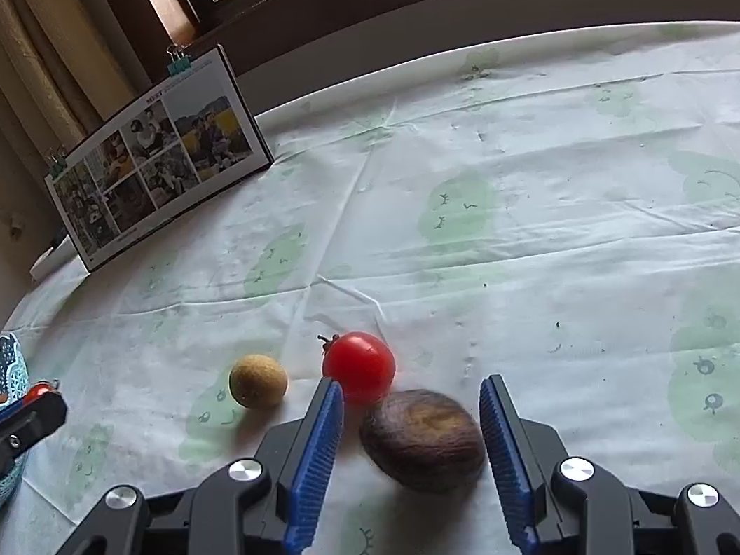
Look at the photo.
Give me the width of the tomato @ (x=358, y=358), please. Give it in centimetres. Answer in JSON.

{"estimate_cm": 2.9}

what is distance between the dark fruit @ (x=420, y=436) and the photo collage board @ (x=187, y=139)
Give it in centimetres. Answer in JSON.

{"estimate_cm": 42.6}

